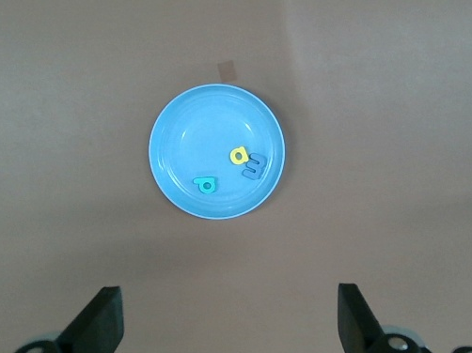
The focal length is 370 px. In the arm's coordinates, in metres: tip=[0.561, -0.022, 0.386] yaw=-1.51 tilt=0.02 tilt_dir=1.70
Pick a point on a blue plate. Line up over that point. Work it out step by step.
Blue plate: at (211, 121)
Going straight down, the gripper lands at: (252, 172)
Gap right in the picture: about -0.061 m
Gap up in the picture: about 0.078 m
Picture right, in the arm's axes = (cos(yaw), sin(yaw)) = (cos(-1.51), sin(-1.51)) = (0.061, -0.998)
Picture up, in the arm's axes = (-sin(yaw), cos(yaw)) = (0.998, 0.061)
Move = gap right * picture right + gap up * picture up = -0.061 * (0.061, -0.998) + 0.078 * (0.998, 0.061) = (0.074, 0.066) m
Target = tip + move = (0.561, -0.022) + (0.074, 0.066) = (0.635, 0.044) m
Length of the move = sqrt(0.074^2 + 0.066^2) = 0.099 m
Lined up before the move (within 0.02 m)? 0.099 >= 0.02, so no
